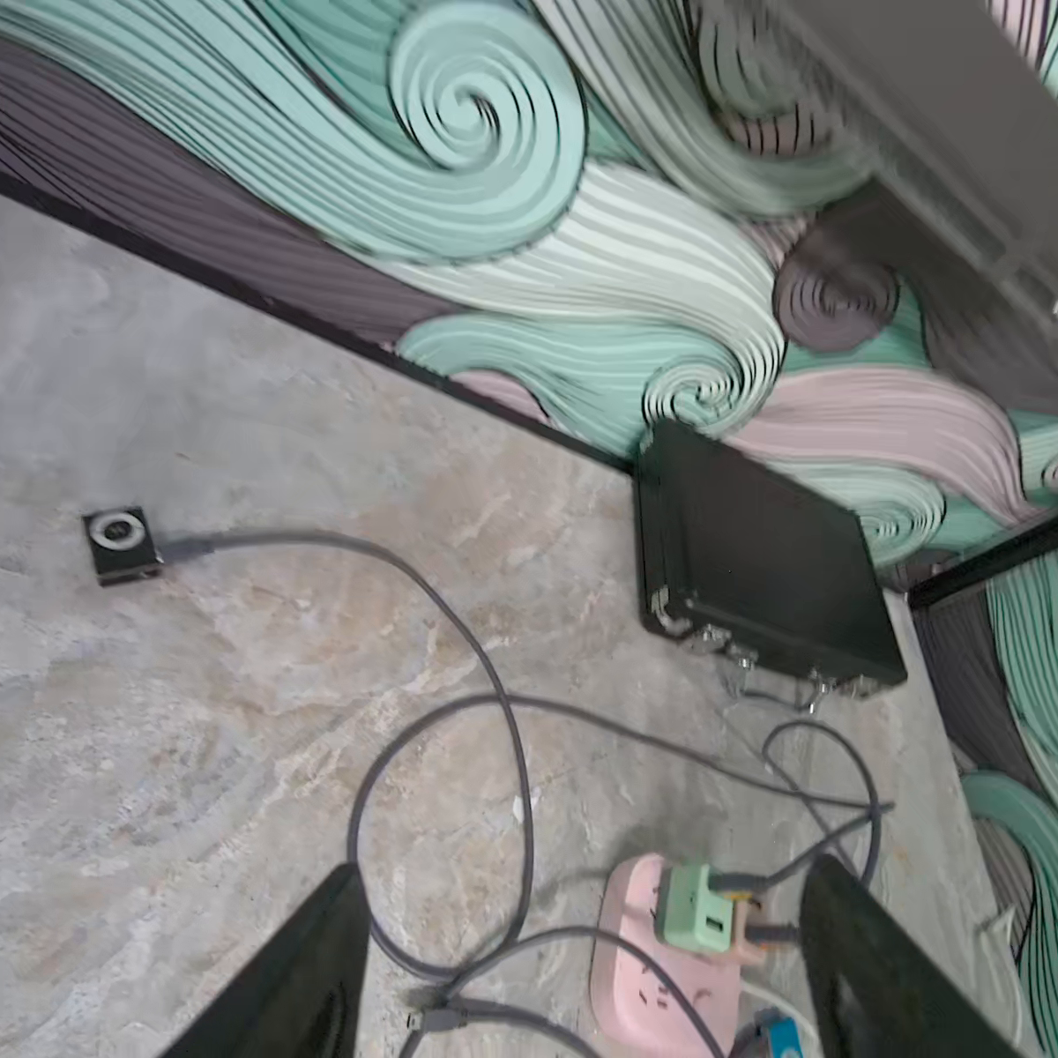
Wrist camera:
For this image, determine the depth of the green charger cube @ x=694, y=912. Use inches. About 14 in from the camera.
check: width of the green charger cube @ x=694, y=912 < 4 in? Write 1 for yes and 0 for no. 1
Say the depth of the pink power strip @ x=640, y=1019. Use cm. Approximately 35 cm.
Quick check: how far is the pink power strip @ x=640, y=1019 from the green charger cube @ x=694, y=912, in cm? I'd say 7 cm.
